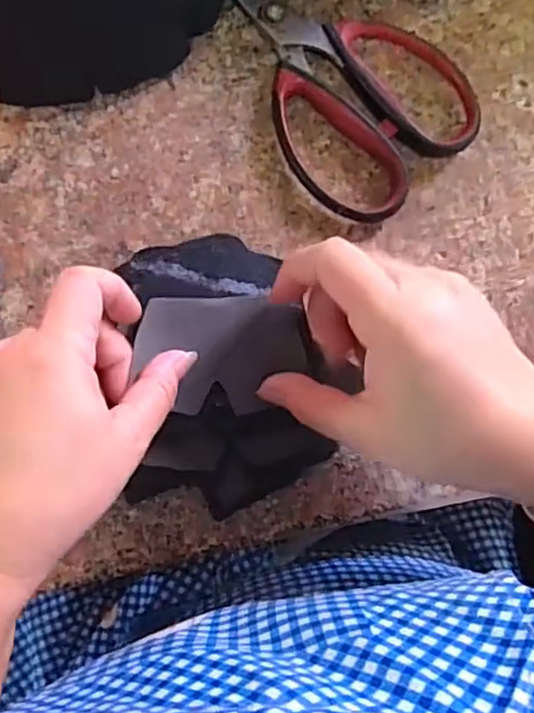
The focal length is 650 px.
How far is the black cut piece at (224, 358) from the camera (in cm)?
30.5
